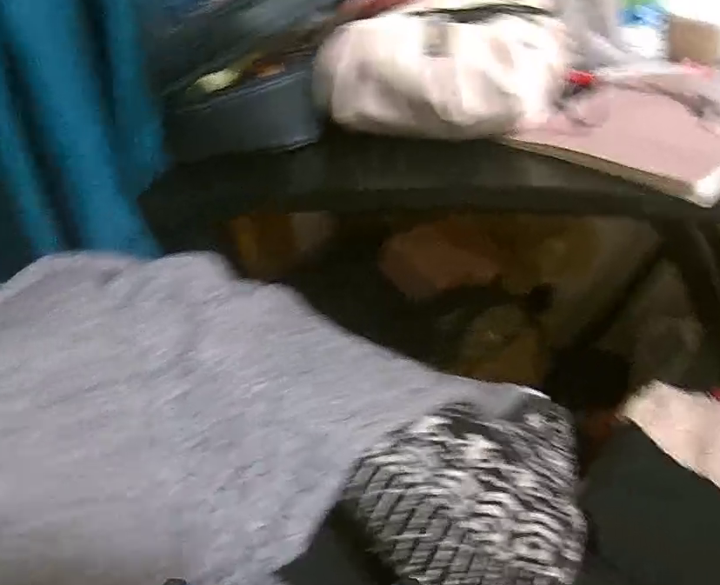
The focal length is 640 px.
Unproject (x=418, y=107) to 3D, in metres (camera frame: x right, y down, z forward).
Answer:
(0.048, -0.148, 0.499)

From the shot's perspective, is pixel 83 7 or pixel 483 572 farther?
pixel 83 7

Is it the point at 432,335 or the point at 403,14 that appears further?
the point at 432,335

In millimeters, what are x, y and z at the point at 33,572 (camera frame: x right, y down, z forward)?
(-84, 69, 139)

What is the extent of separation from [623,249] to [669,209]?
69.8 cm

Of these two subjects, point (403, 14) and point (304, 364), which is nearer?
point (304, 364)

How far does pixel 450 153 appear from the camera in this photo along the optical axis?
51.1cm

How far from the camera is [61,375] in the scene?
21.0cm

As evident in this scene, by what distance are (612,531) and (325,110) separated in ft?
1.442

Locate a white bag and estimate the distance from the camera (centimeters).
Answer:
(435,68), 48.1 centimeters

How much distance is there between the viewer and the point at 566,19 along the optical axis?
0.648 metres

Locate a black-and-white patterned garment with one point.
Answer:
(478, 520)

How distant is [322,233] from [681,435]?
0.691 m

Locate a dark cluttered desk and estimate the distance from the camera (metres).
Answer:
(583, 181), 0.441 metres

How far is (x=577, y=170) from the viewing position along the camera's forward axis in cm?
45.2

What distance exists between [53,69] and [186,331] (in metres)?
0.326

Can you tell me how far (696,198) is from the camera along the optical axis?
39.3 centimetres

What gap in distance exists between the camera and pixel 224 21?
0.538 metres

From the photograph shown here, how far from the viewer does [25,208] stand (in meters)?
0.487

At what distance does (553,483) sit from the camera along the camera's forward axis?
241 millimetres
